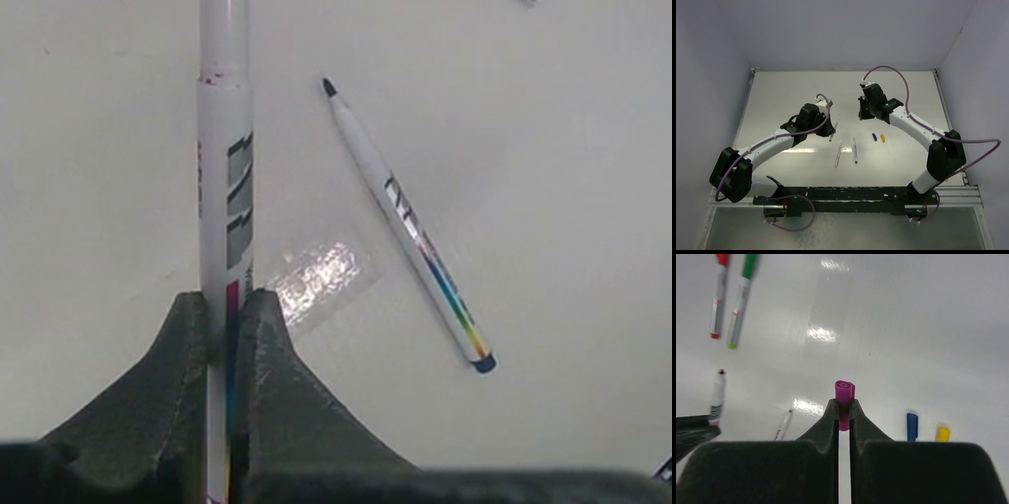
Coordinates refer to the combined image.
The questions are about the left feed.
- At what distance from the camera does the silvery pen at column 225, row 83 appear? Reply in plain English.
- Measured from the camera, the silvery pen at column 225, row 83 is 0.122 meters away.
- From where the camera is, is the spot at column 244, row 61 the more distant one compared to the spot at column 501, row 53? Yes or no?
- no
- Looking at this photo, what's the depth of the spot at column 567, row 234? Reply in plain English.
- The distance from the camera to the spot at column 567, row 234 is 0.337 meters.
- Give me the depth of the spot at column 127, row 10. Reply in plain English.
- From the viewpoint of this photo, the spot at column 127, row 10 is 0.234 meters away.
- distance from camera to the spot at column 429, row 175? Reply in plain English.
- In this image, the depth of the spot at column 429, row 175 is roughly 0.298 meters.
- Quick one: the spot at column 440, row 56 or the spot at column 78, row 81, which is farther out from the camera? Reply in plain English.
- Of the two, the spot at column 78, row 81 and the spot at column 440, row 56, the farther is the spot at column 440, row 56.
